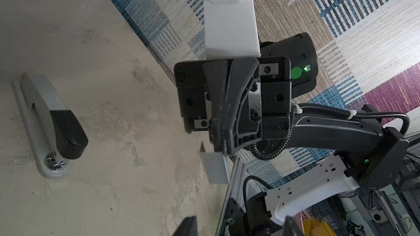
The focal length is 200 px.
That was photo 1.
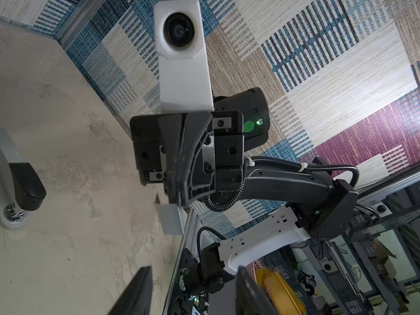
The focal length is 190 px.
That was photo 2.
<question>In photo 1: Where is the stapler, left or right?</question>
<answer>Left.</answer>
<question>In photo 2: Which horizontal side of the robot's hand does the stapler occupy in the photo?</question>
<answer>Left.</answer>
